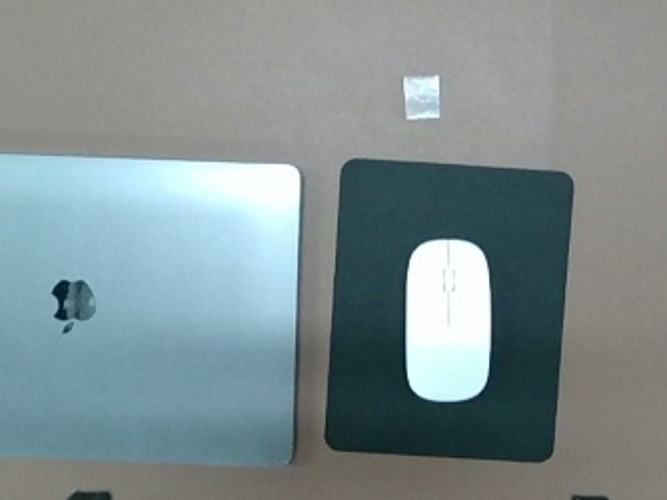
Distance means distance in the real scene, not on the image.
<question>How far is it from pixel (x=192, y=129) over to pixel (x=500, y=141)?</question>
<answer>212mm</answer>
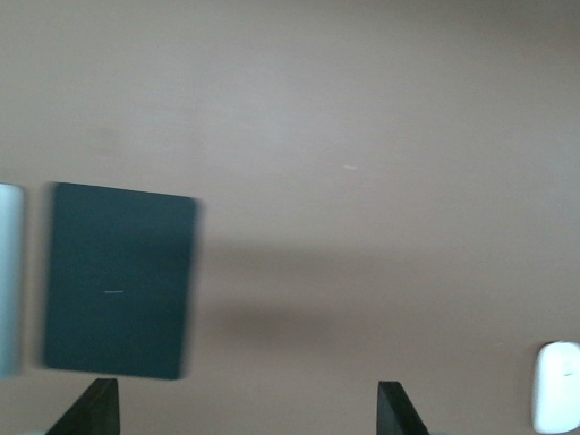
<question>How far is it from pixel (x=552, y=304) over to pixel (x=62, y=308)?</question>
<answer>557mm</answer>
